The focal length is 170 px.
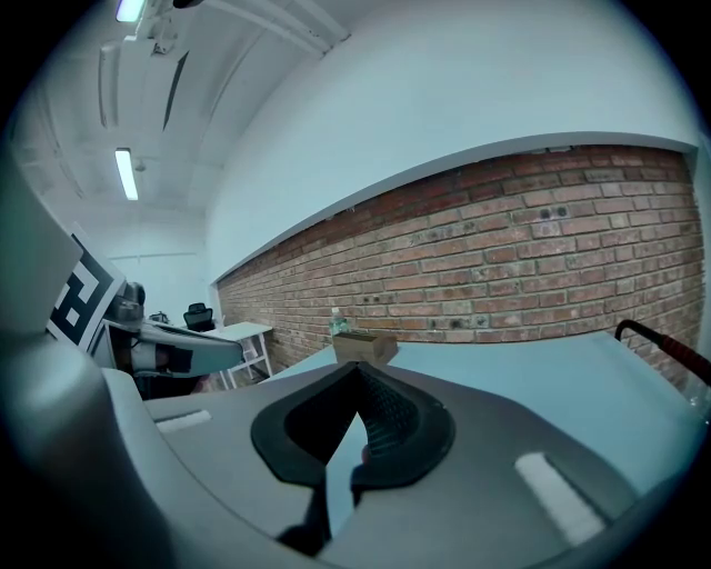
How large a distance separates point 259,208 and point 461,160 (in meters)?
1.288

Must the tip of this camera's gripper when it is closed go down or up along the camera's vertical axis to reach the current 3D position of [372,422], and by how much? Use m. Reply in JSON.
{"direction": "down", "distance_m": 0.033}

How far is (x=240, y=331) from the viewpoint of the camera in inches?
53.00

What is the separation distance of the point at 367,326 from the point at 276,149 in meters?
1.324

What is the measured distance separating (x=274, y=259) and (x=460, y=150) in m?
1.343

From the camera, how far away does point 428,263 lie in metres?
0.624

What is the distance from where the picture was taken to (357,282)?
830mm

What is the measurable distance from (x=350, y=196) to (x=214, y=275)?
2947mm

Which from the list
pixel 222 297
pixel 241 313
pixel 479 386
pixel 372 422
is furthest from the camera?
pixel 222 297

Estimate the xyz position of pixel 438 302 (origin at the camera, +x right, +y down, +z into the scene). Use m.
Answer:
(0.317, 0.085, 0.615)

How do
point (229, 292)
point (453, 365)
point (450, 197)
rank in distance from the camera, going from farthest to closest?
1. point (229, 292)
2. point (450, 197)
3. point (453, 365)

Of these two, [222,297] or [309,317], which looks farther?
[222,297]

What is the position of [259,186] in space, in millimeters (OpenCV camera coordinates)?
(-767, -744, 1097)

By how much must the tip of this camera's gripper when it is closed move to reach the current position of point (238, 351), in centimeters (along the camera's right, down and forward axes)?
(-12.2, 2.4, 4.5)

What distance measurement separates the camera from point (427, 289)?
0.636 m

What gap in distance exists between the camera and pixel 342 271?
87.5 cm

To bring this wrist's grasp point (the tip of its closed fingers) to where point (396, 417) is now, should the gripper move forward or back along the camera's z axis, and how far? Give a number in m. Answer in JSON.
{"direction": "back", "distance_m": 0.038}

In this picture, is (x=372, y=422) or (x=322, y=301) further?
(x=322, y=301)

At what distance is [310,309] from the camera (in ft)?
3.494

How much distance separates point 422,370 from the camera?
47.6cm

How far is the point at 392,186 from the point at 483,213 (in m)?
0.356

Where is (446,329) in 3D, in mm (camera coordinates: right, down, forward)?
(350, 192, 603)

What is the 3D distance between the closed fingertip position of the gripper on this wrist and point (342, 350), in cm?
52.7

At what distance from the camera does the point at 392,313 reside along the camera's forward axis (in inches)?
28.89

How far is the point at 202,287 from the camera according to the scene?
109.73 inches

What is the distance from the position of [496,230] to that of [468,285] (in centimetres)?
21.8
